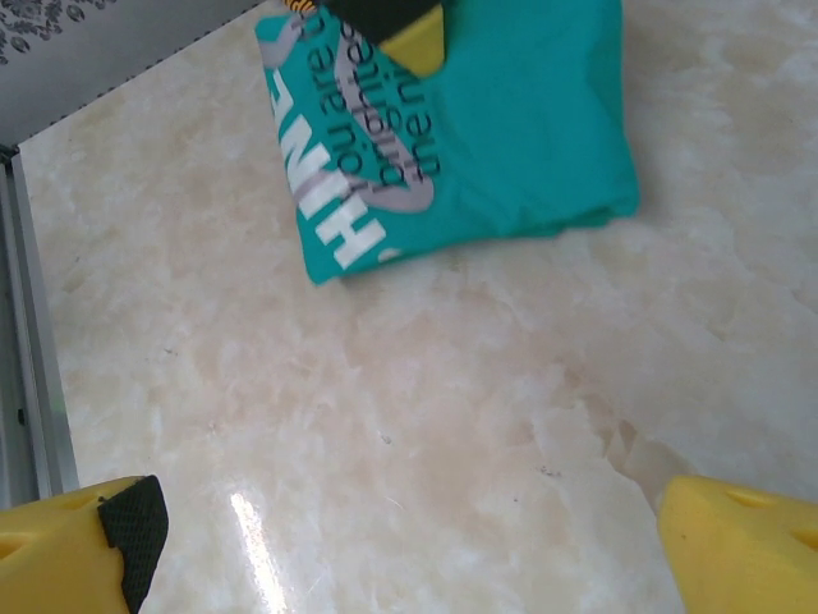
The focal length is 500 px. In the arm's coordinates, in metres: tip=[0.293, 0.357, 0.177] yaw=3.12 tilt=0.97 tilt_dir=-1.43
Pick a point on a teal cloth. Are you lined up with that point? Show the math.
Teal cloth: at (501, 146)
Spot straight below the gripper: (492, 552)
Offset right in the image ≈ 0.026 m
Offset up in the image ≈ 0.192 m
Image right, in the arm's axes = (cos(yaw), sin(yaw)) = (cos(3.12), sin(3.12)) = (-1.000, 0.022)
Image up, in the arm's axes = (-sin(yaw), cos(yaw)) = (-0.022, -1.000)
Move = offset right × image right + offset up × image up = 0.026 × (-1.000, 0.022) + 0.192 × (-0.022, -1.000) = (-0.030, -0.191) m
New position = tip + move = (0.293, 0.357) + (-0.030, -0.191) = (0.263, 0.166) m
Distance to move = √((-0.030)² + (-0.191)²) = 0.193 m
Lined up (within 0.02 m)? 0.193 ≥ 0.02, so no
